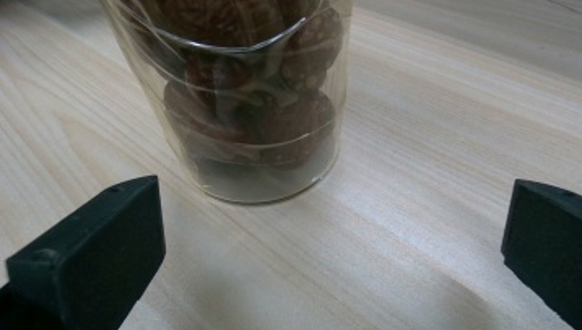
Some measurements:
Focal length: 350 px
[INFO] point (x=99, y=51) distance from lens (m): 0.196
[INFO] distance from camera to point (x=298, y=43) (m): 0.083
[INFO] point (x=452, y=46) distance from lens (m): 0.180
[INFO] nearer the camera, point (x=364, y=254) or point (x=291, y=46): point (x=291, y=46)
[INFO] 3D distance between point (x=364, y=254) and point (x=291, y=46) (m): 0.068
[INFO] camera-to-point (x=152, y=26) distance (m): 0.076
